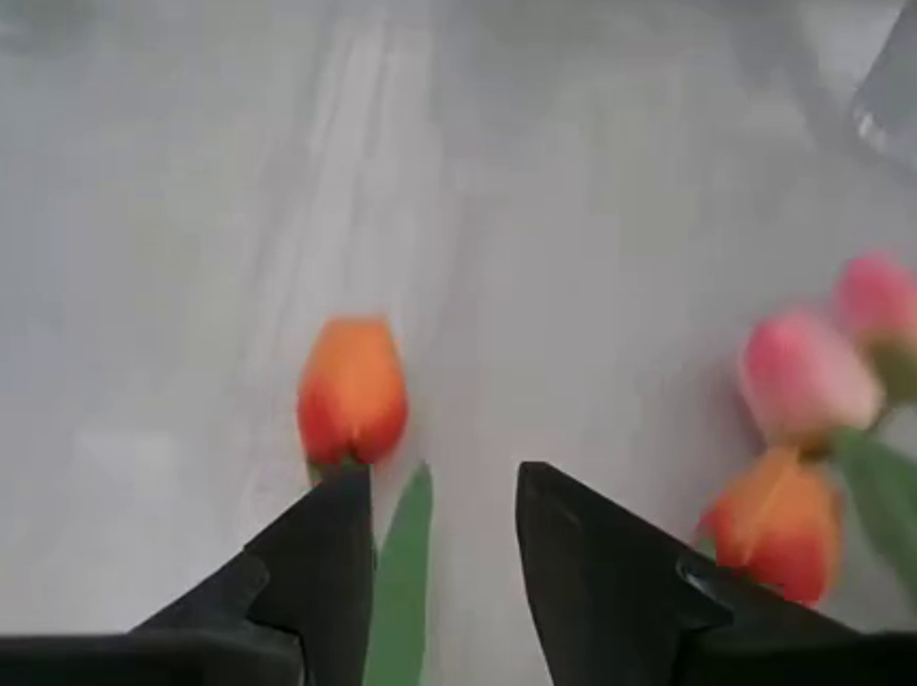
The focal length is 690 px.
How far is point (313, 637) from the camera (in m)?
0.06
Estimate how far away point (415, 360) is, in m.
0.24
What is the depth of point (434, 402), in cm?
23.1
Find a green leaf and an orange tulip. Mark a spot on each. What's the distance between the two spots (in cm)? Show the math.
Green leaf: at (402, 595), depth ≈ 19.6 cm
Orange tulip: at (353, 392), depth ≈ 20.0 cm
Gap in the image plane ≈ 5.9 cm
Depth gap = 20.0 - 19.6 = 0.4 cm
Straight-line distance = sqrt(gap in the image plane^2 + depth gap^2) = sqrt(5.9^2 + 0.4^2) = 5.9 cm
